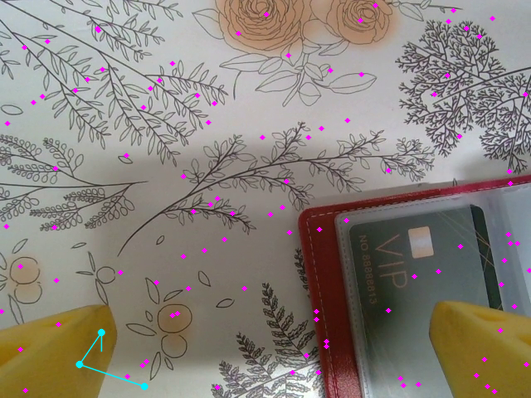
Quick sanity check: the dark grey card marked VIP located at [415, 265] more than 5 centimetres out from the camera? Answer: Yes.
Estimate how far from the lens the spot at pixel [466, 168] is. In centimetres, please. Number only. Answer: 13.4
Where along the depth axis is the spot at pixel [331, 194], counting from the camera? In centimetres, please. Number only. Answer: 12.9
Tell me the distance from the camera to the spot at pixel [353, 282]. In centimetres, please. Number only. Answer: 11.8
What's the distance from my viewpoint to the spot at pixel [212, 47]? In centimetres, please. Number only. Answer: 13.1
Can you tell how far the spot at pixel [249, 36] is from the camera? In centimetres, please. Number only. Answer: 13.2
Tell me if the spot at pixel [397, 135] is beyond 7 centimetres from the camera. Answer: Yes.
